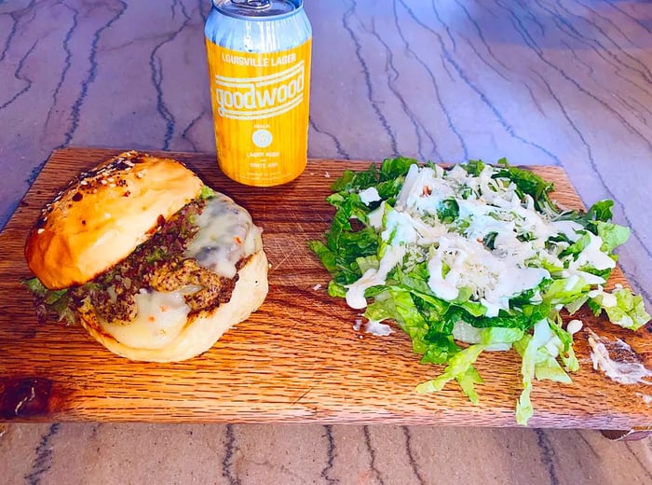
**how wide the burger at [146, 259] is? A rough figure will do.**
0.11 m

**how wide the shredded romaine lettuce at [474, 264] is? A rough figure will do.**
0.20 m

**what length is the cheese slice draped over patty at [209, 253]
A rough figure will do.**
0.10 m

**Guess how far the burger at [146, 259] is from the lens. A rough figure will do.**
0.48 m

